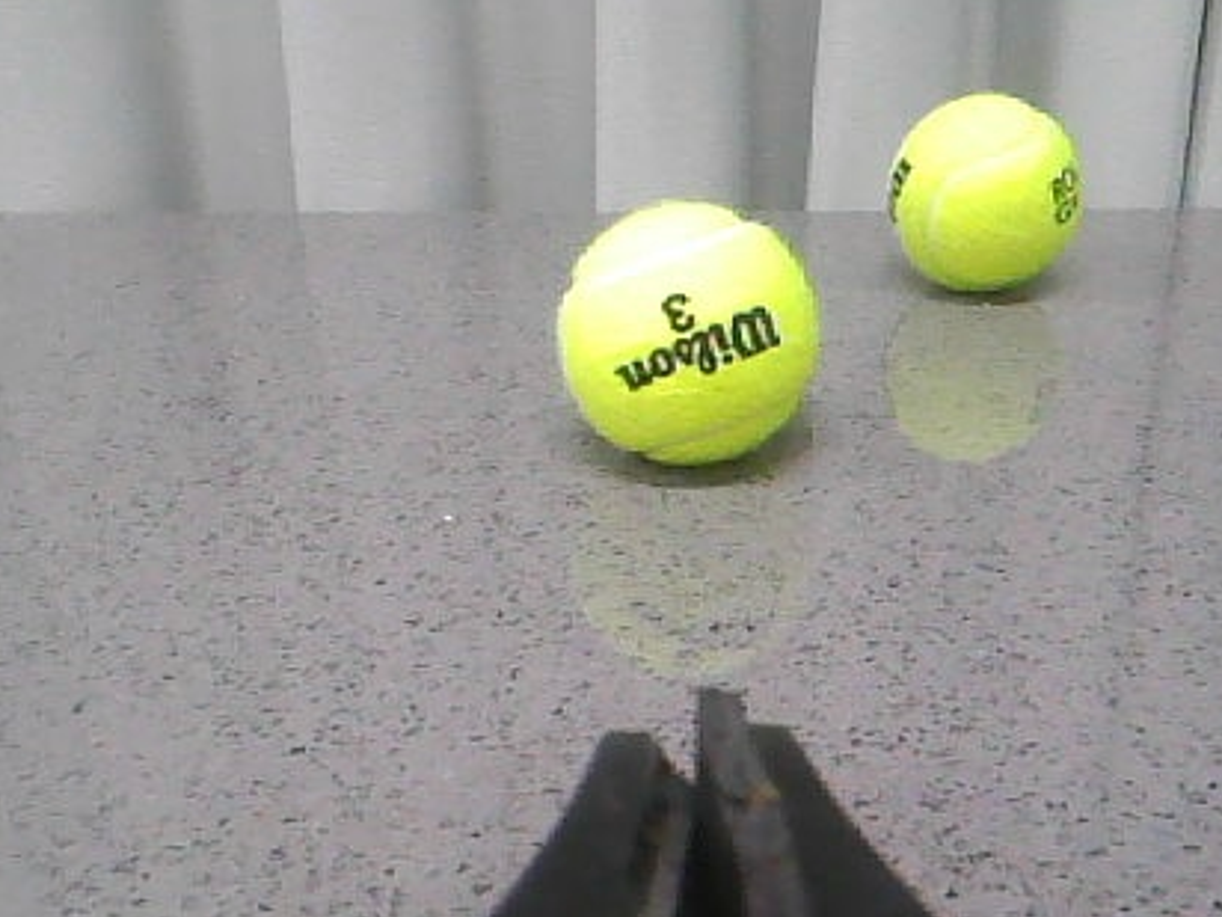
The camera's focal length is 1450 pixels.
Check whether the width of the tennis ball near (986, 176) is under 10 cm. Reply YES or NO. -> YES
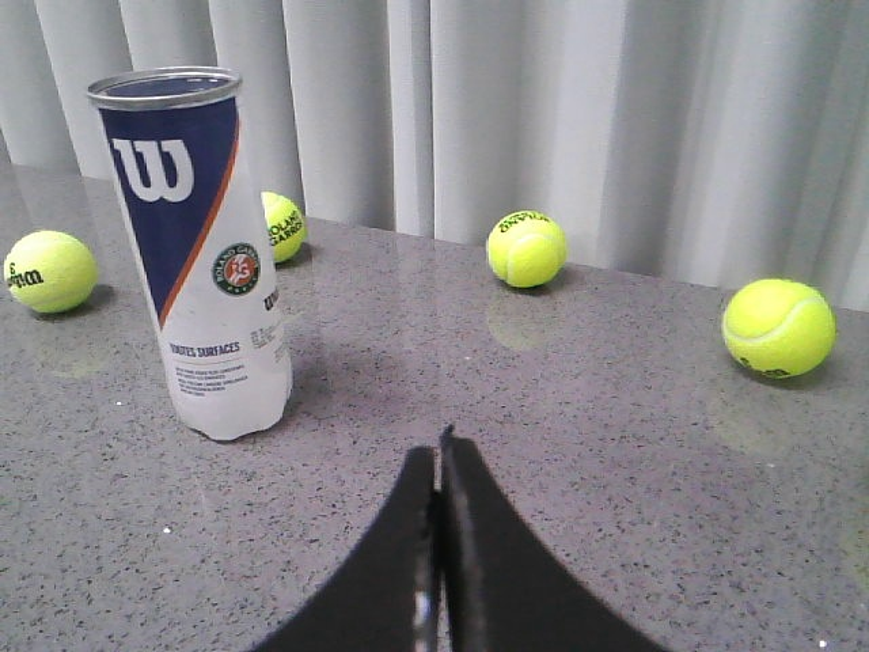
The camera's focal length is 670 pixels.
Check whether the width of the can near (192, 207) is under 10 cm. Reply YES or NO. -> YES
